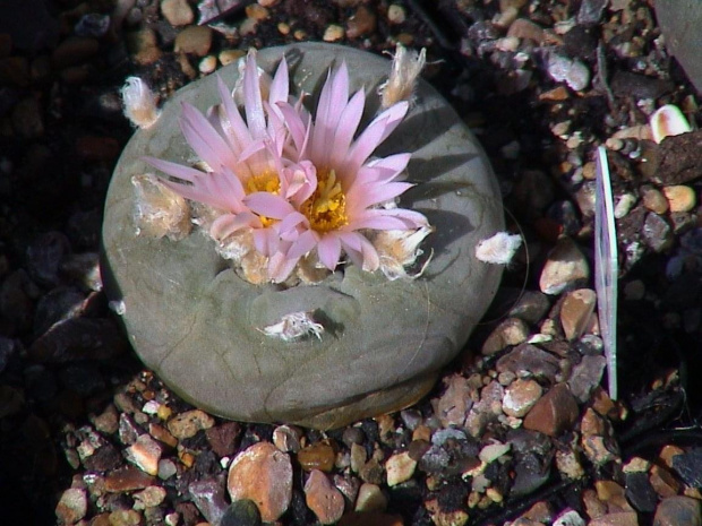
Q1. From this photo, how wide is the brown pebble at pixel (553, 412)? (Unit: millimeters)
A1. 8 millimeters

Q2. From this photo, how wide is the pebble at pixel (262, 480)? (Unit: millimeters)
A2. 13 millimeters

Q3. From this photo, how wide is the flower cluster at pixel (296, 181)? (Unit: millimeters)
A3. 45 millimeters

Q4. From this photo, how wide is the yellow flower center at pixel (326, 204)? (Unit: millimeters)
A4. 7 millimeters

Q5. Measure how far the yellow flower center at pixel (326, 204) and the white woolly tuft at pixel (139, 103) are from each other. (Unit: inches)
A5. 1.6 inches

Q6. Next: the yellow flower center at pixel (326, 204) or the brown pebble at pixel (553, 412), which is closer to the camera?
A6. the yellow flower center

